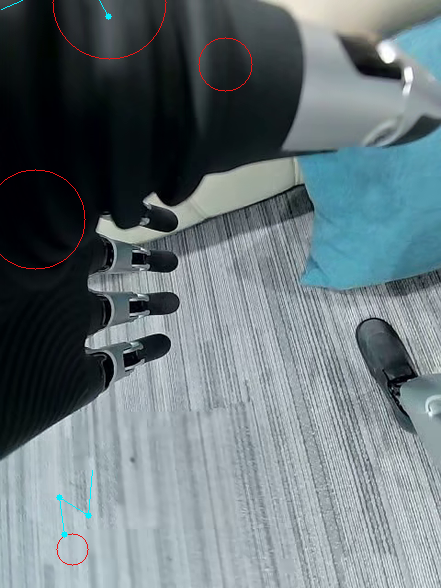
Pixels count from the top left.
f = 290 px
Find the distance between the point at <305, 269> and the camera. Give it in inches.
22.6 in
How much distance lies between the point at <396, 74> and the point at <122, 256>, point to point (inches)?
5.5 in
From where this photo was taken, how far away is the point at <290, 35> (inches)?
2.2 in
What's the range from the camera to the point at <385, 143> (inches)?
3.2 in
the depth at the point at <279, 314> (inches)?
22.7 in
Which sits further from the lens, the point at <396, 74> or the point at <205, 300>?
the point at <205, 300>
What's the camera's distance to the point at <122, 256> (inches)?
6.2 in
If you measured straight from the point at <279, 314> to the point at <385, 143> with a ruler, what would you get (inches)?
19.9 in
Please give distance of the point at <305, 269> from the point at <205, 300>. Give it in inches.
8.9 in
